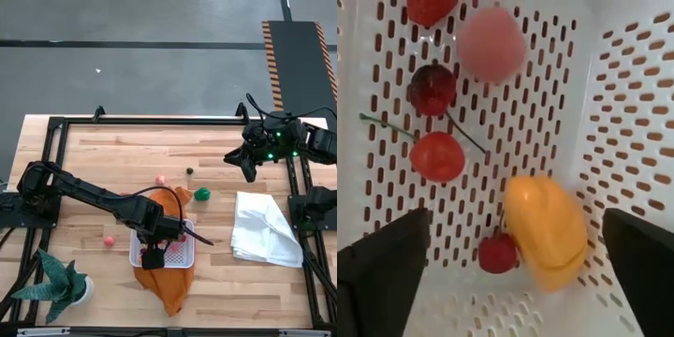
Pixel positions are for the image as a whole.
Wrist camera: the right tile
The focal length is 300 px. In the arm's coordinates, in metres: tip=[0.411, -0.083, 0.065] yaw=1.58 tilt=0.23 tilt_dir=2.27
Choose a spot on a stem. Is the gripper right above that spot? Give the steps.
Stem: at (469, 137)
Going straight down, the gripper lands at: (492, 182)
Error right in the image ≈ -0.013 m
Error up in the image ≈ 0.025 m
Image right, in the arm's axes = (cos(yaw), sin(yaw)) = (cos(1.58), sin(1.58)) = (-0.009, 1.000)
Image up, in the arm's axes = (-sin(yaw), cos(yaw)) = (-1.000, -0.009)
Move = error right × image right + error up × image up = -0.013 × (-0.009, 1.000) + 0.025 × (-1.000, -0.009) = (-0.025, -0.013) m
Goal = tip + move = (0.411, -0.083) + (-0.025, -0.013) = (0.386, -0.096) m
Distance to move = √((-0.025)² + (-0.013)²) = 0.028 m
Lined up (within 0.02 m)? 0.028 ≥ 0.02, so no
